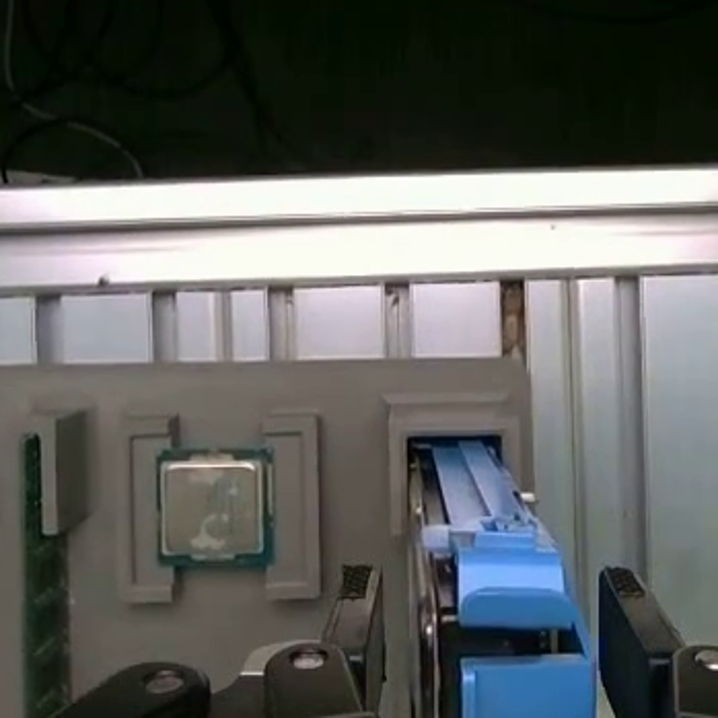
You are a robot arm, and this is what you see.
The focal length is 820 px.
To crop away whatever lies beyond the processor chip located at [212, 507], on the side opposite the disk, which edge of the image would you trim, right or left?
Answer:
left
Suppose the lens is sharp at the distance of the processor chip located at [212, 507]. Is the disk blurry from being behind the focus or in front of the focus?
Answer:
in front of the focus
Would the camera flash's light be weaker by the time it reached the disk than at the processor chip located at [212, 507]?
Answer:
no
Turn this picture upside down. Is the processor chip located at [212, 507] then on the right or left of the disk?
Answer:
right
